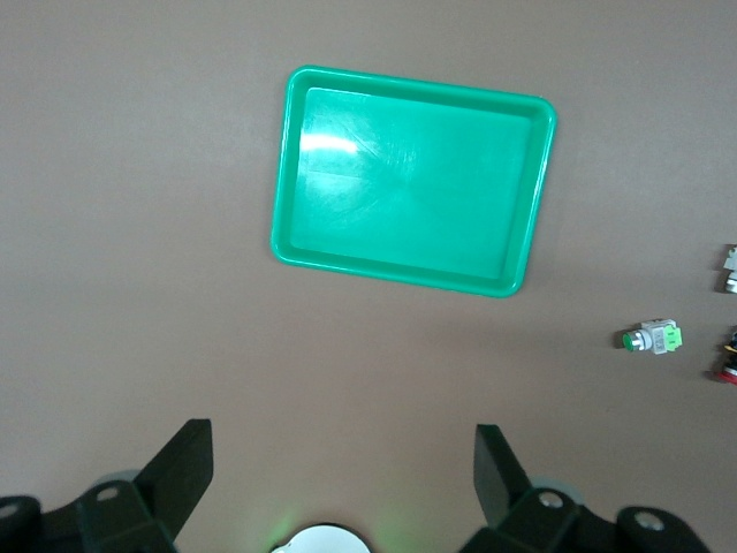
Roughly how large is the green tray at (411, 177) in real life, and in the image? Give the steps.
Actual size ≈ 33.8 cm
Edges: (279, 164), (540, 200)
Size in pixels = √((540 − 279)² + (200 − 164)²) = 263 px
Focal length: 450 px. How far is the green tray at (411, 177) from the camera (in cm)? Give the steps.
Distance = focal length × actual size / size in pixels = 450 × 33.8 / 263 = 57.8 cm
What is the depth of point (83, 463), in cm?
71.5
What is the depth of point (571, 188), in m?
0.58
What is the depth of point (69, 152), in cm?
62.0
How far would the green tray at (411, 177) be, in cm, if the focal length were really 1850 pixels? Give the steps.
Distance = focal length × actual size / size in pixels = 1850 × 33.8 / 263 = 237.8 cm
